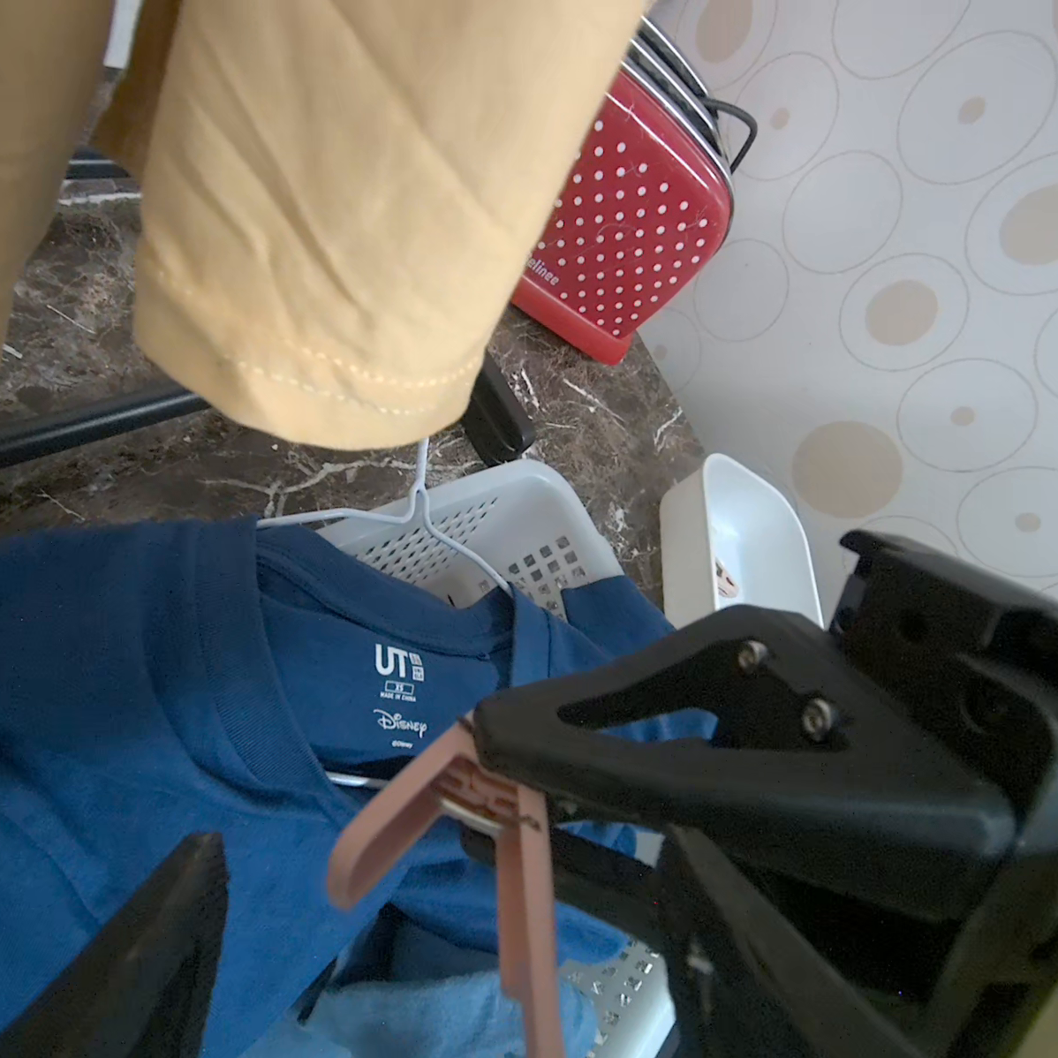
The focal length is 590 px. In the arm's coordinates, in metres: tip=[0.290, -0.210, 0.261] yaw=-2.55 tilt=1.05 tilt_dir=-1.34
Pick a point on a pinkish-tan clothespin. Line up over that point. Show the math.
Pinkish-tan clothespin: pixel (399, 821)
Going straight down, the gripper lands at: (409, 864)
Offset right in the image ≈ -0.002 m
Offset up in the image ≈ 0.006 m
Image right, in the arm's axes = (cos(yaw), sin(yaw)) = (cos(-2.55), sin(-2.55)) = (-0.830, -0.558)
Image up, in the arm's axes = (-sin(yaw), cos(yaw)) = (0.558, -0.830)
Move = offset right × image right + offset up × image up = -0.002 × (-0.830, -0.558) + 0.006 × (0.558, -0.830) = (0.005, -0.004) m
Target = tip + move = (0.290, -0.210) + (0.005, -0.004) = (0.295, -0.214) m
Distance to move = √(0.005² + (-0.004)²) = 0.006 m
Already lined up (within 0.02 m)? 0.006 < 0.02, so yes
